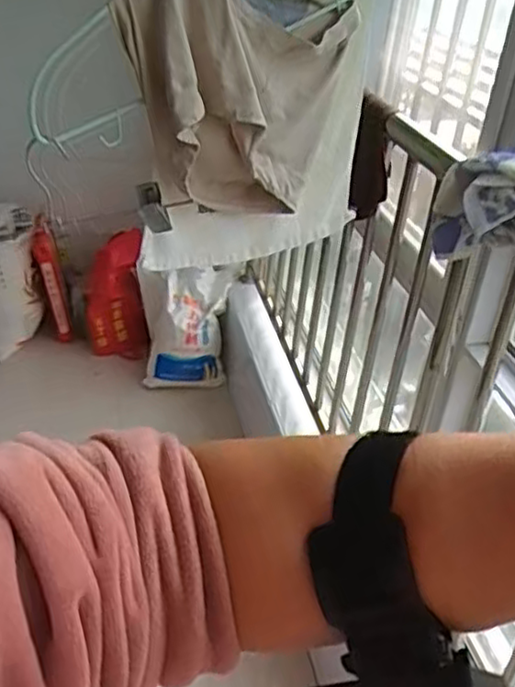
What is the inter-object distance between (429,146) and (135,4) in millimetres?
946

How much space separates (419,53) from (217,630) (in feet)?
5.60

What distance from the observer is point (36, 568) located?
0.727 feet

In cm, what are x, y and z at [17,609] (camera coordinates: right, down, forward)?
(-7.1, 7.8, 20.9)

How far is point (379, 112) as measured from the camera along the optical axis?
4.254 feet

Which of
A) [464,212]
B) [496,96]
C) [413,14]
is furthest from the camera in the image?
[413,14]

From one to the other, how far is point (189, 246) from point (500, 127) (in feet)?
1.83

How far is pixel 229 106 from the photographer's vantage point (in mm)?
666

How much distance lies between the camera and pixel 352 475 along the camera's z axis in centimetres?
26.3

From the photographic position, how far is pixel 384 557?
24.5 centimetres

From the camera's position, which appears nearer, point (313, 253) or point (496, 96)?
point (496, 96)

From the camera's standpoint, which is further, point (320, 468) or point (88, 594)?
point (320, 468)

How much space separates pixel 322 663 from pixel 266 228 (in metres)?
1.01

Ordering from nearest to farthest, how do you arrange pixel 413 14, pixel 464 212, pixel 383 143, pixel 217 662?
pixel 217 662, pixel 464 212, pixel 383 143, pixel 413 14

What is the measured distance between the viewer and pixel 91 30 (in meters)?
0.61

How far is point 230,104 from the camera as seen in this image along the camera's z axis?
2.182ft

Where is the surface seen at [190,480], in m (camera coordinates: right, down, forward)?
(-0.026, 0.053, 0.271)

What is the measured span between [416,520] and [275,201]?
2.181 feet

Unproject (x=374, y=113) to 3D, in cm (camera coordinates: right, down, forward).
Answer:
(22.3, -43.9, 128.9)

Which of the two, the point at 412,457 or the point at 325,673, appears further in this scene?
the point at 325,673

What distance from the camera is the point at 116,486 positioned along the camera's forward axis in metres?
0.26

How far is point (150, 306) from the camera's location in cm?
287.1

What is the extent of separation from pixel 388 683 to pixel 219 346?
8.725 feet
